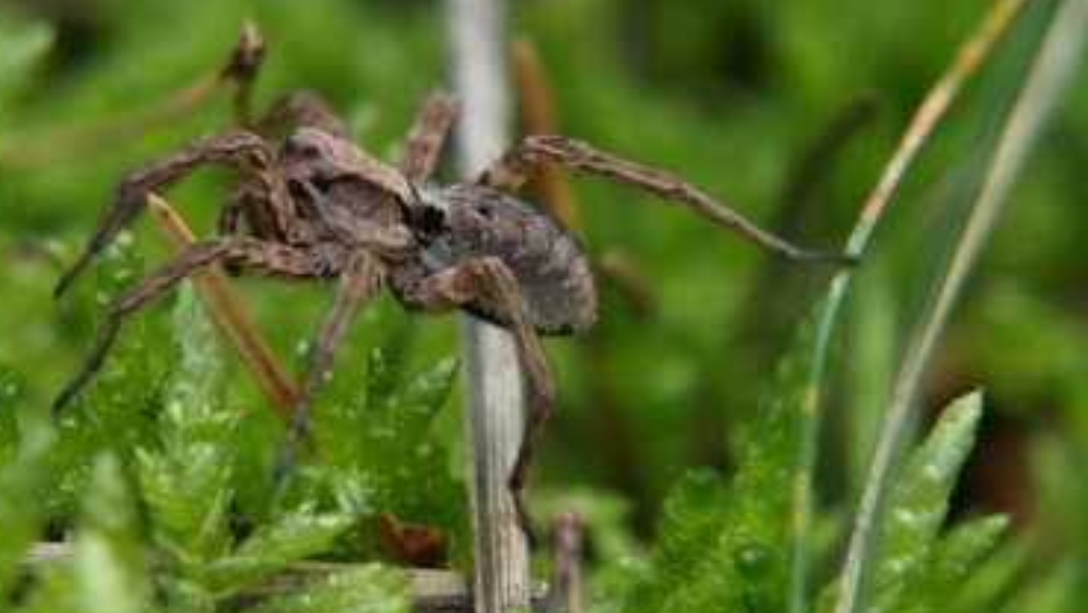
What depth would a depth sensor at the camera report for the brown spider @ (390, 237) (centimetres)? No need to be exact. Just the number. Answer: 9
